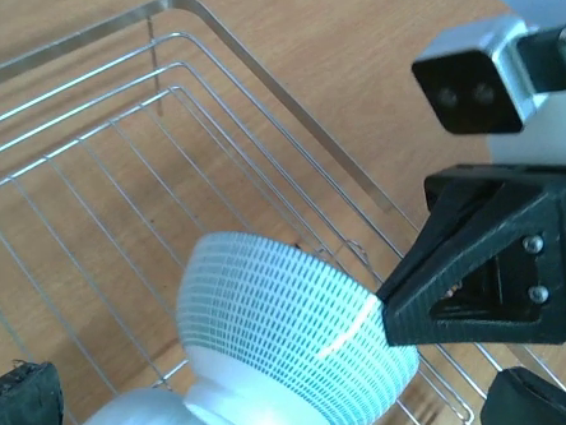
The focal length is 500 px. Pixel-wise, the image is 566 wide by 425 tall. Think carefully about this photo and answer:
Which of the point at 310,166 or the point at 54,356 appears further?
the point at 310,166

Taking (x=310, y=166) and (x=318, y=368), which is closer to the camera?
(x=318, y=368)

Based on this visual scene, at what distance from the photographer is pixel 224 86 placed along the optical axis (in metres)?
0.48

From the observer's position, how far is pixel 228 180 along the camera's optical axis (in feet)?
1.45

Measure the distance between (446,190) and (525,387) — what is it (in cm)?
15.4

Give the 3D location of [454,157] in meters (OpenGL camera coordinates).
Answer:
(0.174, 0.056, -0.512)

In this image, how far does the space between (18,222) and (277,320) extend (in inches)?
11.49

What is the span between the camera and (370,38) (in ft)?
1.82

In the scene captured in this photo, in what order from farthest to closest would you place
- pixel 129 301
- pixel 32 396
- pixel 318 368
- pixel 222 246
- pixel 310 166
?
pixel 310 166 → pixel 129 301 → pixel 222 246 → pixel 318 368 → pixel 32 396

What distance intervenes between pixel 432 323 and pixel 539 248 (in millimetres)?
51

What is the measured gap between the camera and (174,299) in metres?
0.39

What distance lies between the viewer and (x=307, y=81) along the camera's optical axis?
51.0cm

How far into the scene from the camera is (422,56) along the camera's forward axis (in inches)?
8.33

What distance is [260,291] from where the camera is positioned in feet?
0.60

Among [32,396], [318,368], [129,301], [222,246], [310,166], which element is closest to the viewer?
[32,396]

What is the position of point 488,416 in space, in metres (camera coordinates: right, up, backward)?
(0.039, -0.038, -0.094)

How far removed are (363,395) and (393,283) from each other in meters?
0.04

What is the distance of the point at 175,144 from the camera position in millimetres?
444

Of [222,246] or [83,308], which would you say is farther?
[83,308]

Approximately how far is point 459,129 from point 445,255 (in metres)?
0.07

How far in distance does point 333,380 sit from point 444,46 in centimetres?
14.0

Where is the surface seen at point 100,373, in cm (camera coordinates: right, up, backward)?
(-13.1, -11.5, -35.1)

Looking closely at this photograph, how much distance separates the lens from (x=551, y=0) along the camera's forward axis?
0.65m
